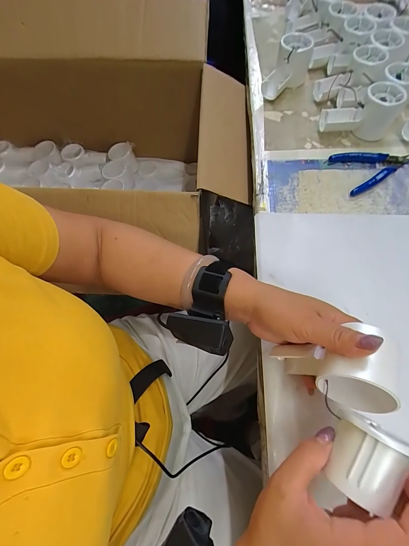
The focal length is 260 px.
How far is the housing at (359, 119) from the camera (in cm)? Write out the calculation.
Edge pixels: (320, 131), (404, 88)
Actual size ≈ 15.1 cm
Size in pixels = √((404 − 320)² + (131 − 88)²) = 94 px
Distance = focal length × actual size / size in pixels = 260 × 15.1 / 94 = 41.8 cm
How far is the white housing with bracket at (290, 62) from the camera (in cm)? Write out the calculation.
Edge pixels: (302, 32), (272, 100)
Actual size ≈ 13.4 cm
Size in pixels = √((302 − 272)² + (100 − 32)²) = 74 px
Distance = focal length × actual size / size in pixels = 260 × 13.4 / 74 = 47.1 cm
